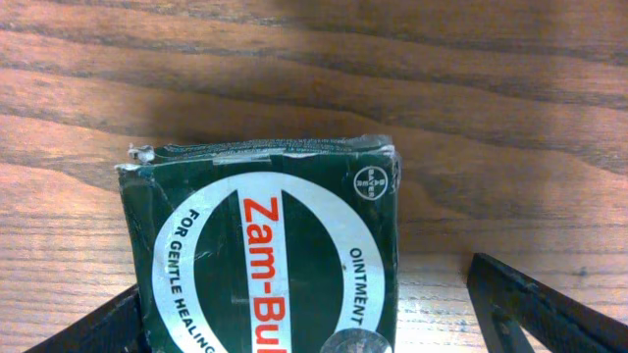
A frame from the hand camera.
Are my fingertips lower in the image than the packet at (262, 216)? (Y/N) Y
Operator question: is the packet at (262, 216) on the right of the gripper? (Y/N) N
